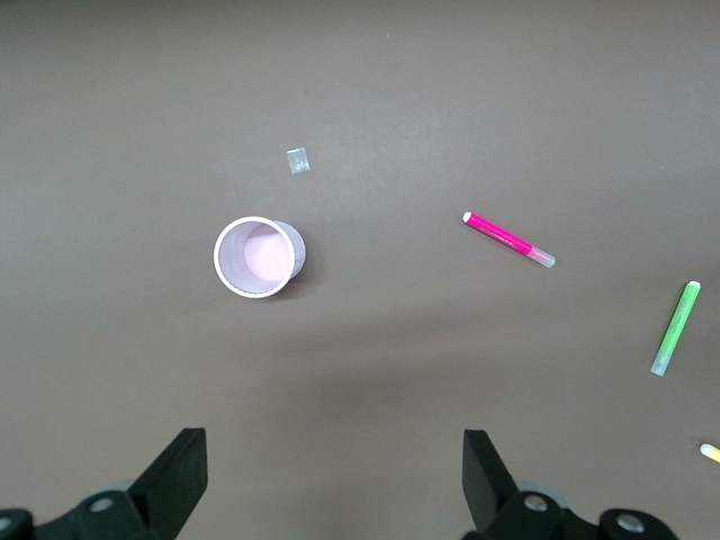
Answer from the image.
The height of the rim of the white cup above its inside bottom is 3.4 in.
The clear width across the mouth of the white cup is 3.3 in.
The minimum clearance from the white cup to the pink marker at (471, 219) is 8.0 in.
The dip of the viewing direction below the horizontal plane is 84°.
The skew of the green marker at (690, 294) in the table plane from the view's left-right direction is 75°.
